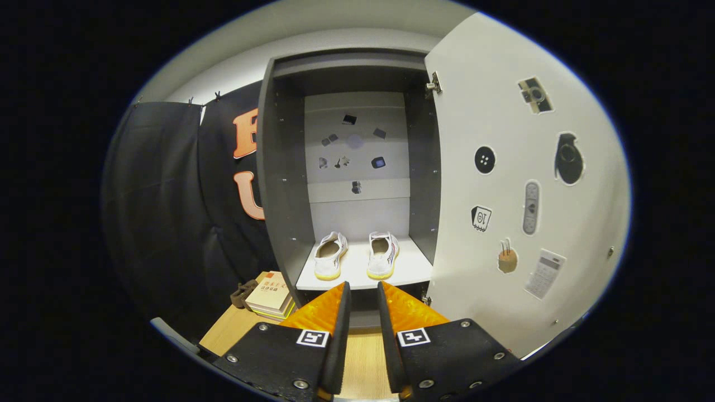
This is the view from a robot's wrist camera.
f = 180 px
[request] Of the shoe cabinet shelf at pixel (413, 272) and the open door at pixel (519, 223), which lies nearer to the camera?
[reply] open door
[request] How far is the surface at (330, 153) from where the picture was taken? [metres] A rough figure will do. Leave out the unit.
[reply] 0.58
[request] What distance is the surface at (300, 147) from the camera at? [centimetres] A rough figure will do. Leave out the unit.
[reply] 50
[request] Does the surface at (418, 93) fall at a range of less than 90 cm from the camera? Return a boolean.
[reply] True
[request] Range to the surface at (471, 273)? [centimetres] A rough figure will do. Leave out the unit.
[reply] 23
